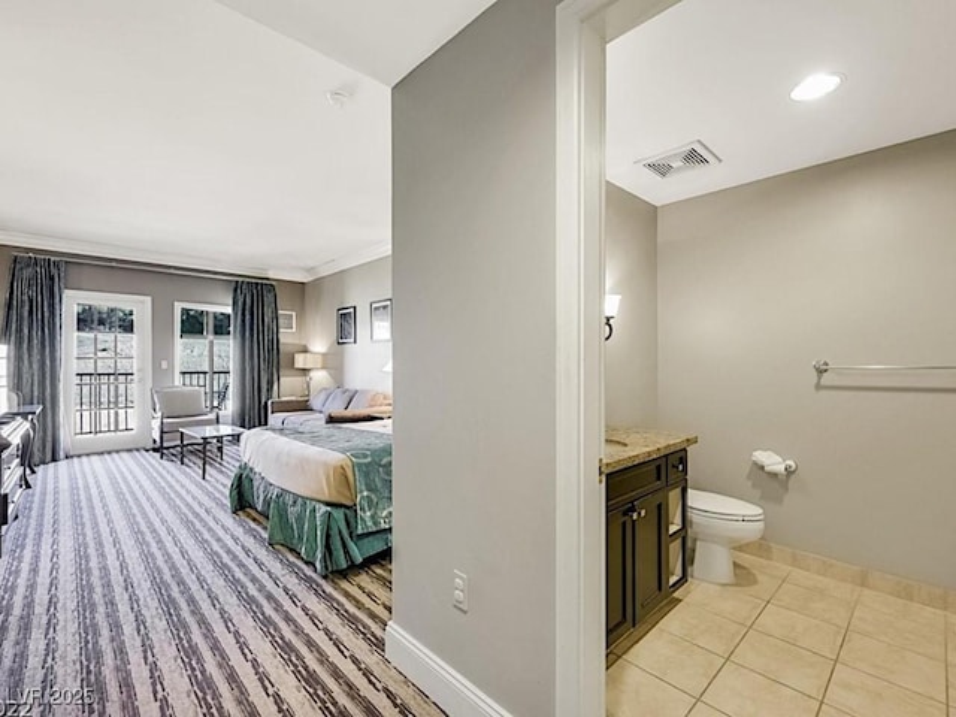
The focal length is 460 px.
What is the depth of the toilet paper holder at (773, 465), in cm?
277.0
